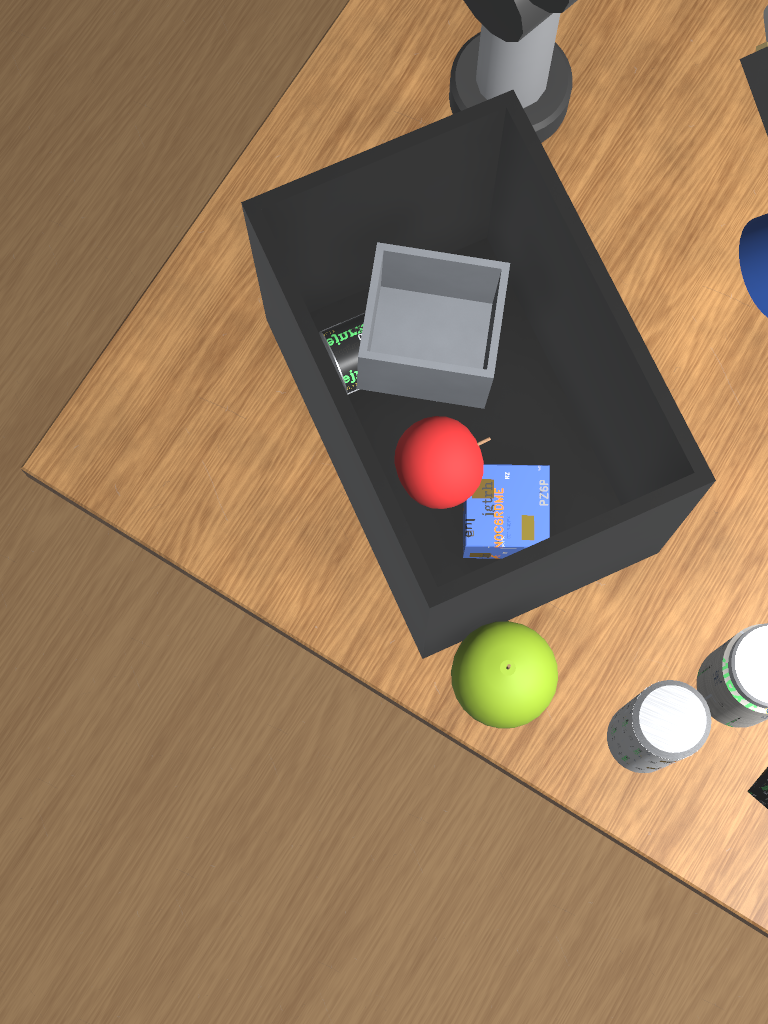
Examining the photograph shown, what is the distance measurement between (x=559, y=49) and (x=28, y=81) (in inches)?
49.15

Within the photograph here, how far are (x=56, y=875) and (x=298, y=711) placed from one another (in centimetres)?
37.6

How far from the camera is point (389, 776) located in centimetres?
206.0

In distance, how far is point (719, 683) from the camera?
3.614ft

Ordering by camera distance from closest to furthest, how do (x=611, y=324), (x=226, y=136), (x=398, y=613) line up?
(x=611, y=324) < (x=398, y=613) < (x=226, y=136)

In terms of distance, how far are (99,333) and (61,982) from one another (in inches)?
34.50

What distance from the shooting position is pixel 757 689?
1063 mm

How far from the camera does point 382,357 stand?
111.1cm

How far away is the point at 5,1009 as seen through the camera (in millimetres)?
1993

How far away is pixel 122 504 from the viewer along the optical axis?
1.22m

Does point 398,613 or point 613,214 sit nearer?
point 398,613

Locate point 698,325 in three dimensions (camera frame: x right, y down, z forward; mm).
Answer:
(251, -149, 1252)

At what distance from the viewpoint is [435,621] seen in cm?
103.8

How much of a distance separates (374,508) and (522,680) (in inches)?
6.86

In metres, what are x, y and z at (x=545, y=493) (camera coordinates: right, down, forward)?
(0.121, -0.014, 1.172)

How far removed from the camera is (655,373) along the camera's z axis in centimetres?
101.2

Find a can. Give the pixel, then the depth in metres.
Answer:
(659, 727), 1.044 metres

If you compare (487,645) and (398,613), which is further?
(398,613)
